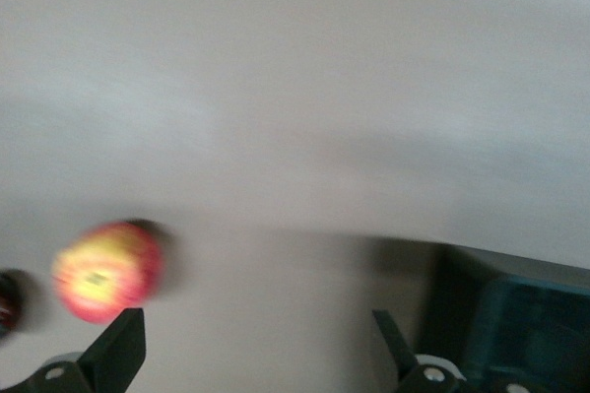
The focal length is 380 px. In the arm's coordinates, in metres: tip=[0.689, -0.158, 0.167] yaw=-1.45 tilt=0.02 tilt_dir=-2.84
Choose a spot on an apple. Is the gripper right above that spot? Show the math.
Apple: pixel (106, 272)
Spot straight below the gripper: (268, 236)
Offset right in the picture: about -0.114 m
Offset up in the picture: about -0.008 m
Picture right, in the arm's axes = (cos(yaw), sin(yaw)) = (cos(-1.45), sin(-1.45)) = (0.121, -0.993)
Picture up, in the arm's axes = (-sin(yaw), cos(yaw)) = (0.993, 0.121)
Move = offset right * picture right + offset up * picture up = -0.114 * (0.121, -0.993) + (-0.008) * (0.993, 0.121) = (-0.022, 0.112) m
Goal = tip + move = (0.689, -0.158) + (-0.022, 0.112) = (0.667, -0.046) m
Distance to move = sqrt((-0.022)^2 + 0.112^2) = 0.114 m
Lined up (within 0.02 m)? 0.114 >= 0.02, so no
